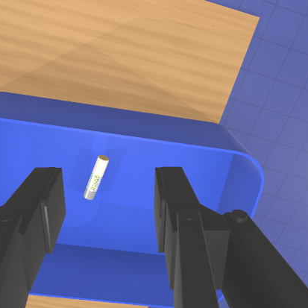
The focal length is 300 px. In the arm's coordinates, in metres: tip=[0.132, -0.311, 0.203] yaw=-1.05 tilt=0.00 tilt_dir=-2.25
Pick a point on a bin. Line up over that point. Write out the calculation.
Bin: at (122, 203)
Spot straight below the gripper: (120, 106)
Error right in the image ≈ 0.000 m
Error up in the image ≈ -0.098 m
Image right, in the arm's axes = (cos(yaw), sin(yaw)) = (cos(-1.05), sin(-1.05)) = (0.498, -0.867)
Image up, in the arm's axes = (-sin(yaw), cos(yaw)) = (0.867, 0.498)
Move = error right × image right + error up × image up = 0.000 × (0.498, -0.867) + (-0.098) × (0.867, 0.498) = (-0.085, -0.049) m
Target = tip + move = (0.132, -0.311) + (-0.085, -0.049) = (0.047, -0.360) m
Distance to move = √((-0.085)² + (-0.049)²) = 0.098 m
Lined up already (within 0.02 m)? 0.098 ≥ 0.02, so no
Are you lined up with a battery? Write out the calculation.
Battery: at (95, 177)
Spot straight below the gripper: (120, 106)
Error right in the image ≈ -0.023 m
Error up in the image ≈ -0.063 m
Image right, in the arm's axes = (cos(yaw), sin(yaw)) = (cos(-1.05), sin(-1.05)) = (0.498, -0.867)
Image up, in the arm's axes = (-sin(yaw), cos(yaw)) = (0.867, 0.498)
Move = error right × image right + error up × image up = -0.023 × (0.498, -0.867) + (-0.063) × (0.867, 0.498) = (-0.066, -0.011) m
Target = tip + move = (0.132, -0.311) + (-0.066, -0.011) = (0.066, -0.322) m
Distance to move = √((-0.066)² + (-0.011)²) = 0.067 m
Lined up (within 0.02 m)? 0.067 ≥ 0.02, so no
